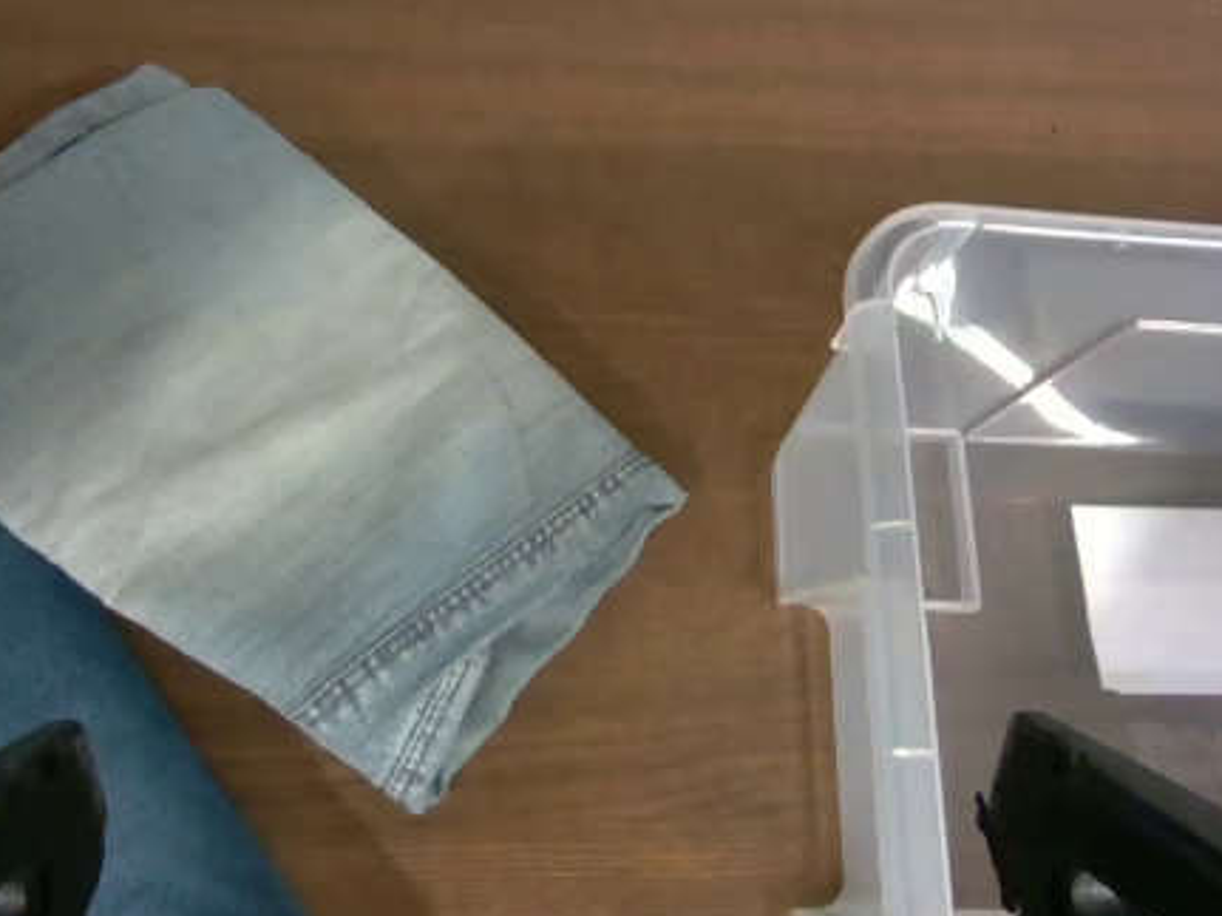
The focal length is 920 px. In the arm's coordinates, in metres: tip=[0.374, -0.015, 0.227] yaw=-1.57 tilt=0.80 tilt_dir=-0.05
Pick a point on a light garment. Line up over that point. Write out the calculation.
Light garment: pixel (151, 338)
Where the gripper would land: (512, 771)
Error right in the image ≈ -0.124 m
Error up in the image ≈ 0.133 m
Image right, in the arm's axes = (cos(yaw), sin(yaw)) = (cos(-1.57), sin(-1.57)) = (0.001, -1.000)
Image up, in the arm's axes = (-sin(yaw), cos(yaw)) = (1.000, 0.001)
Move = error right · image right + error up · image up = -0.124 · (0.001, -1.000) + 0.133 · (1.000, 0.001) = (0.133, 0.124) m
Goal = tip + move = (0.374, -0.015) + (0.133, 0.124) = (0.507, 0.109) m
Distance to move = √(0.133² + 0.124²) = 0.182 m
Already lined up (within 0.02 m)? 0.182 ≥ 0.02, so no
